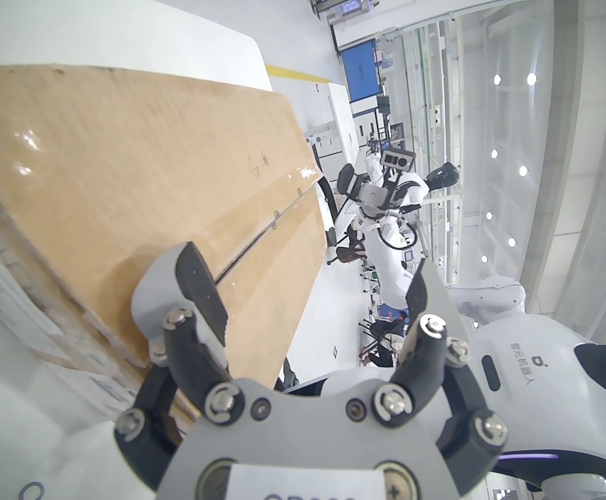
A string stretched from the spot at pixel (421,114) to the spot at pixel (330,34) would measure 2.80 metres.
Relative to the camera, the spot at pixel (66,147) sits at a depth of 0.08 metres.
In this photo, of the spot at pixel (534,133) and the spot at pixel (421,114), the more distant one is the spot at pixel (421,114).
For the spot at pixel (537,407) versus the spot at pixel (280,52), the deeper object is the spot at pixel (280,52).
The straight-line distance between the spot at pixel (280,52) and the spot at pixel (537,407) is 3.26 metres.
Seen from the camera, the spot at pixel (432,152) lies at a depth of 5.68 metres.
The picture puts the spot at pixel (330,34) at a depth of 4.76 metres.
